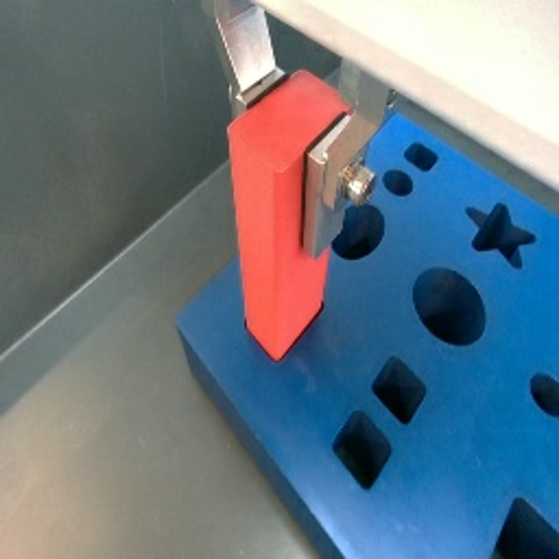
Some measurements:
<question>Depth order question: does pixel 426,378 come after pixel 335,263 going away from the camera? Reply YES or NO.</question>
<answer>NO</answer>
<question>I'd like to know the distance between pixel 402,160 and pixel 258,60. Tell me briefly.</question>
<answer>Close to 177mm.</answer>
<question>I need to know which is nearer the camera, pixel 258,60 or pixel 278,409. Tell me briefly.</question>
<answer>Pixel 258,60.</answer>
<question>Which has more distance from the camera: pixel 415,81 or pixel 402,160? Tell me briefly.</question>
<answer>Pixel 402,160, by depth.</answer>
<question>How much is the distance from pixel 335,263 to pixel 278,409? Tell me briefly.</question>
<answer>Somewhere around 80mm.</answer>
